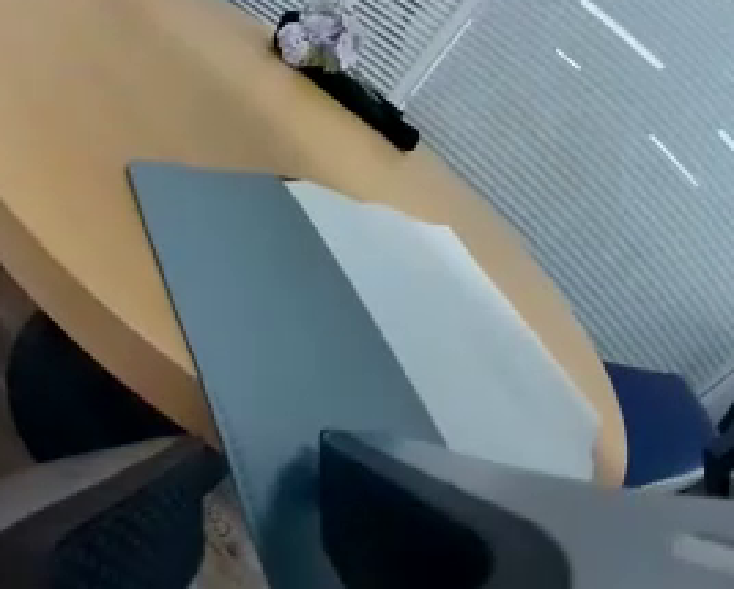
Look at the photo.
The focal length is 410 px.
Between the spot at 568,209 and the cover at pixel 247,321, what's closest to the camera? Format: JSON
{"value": "cover at pixel 247,321"}
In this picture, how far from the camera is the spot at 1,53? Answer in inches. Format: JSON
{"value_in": 4.4}
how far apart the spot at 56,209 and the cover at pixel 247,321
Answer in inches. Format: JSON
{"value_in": 2.7}
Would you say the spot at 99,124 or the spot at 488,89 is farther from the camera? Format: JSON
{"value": "spot at 488,89"}
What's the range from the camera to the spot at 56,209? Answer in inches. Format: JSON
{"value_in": 3.7}
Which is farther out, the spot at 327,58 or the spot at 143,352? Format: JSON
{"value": "spot at 327,58"}
